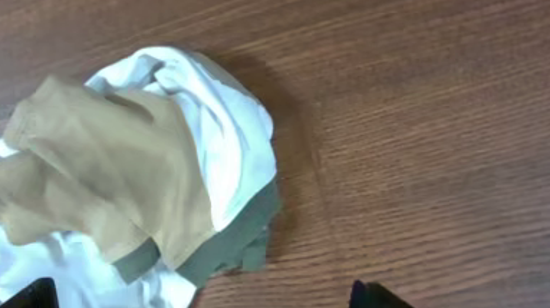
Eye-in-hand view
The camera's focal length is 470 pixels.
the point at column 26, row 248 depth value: 25.0 centimeters.
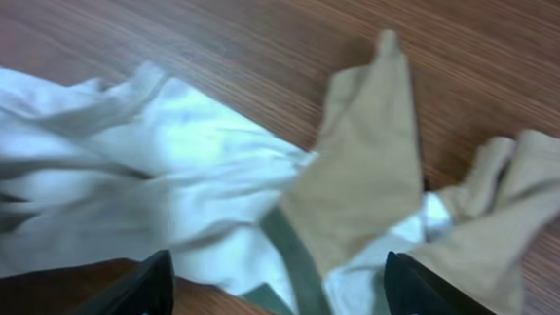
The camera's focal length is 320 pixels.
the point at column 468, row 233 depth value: 14.9 centimeters.
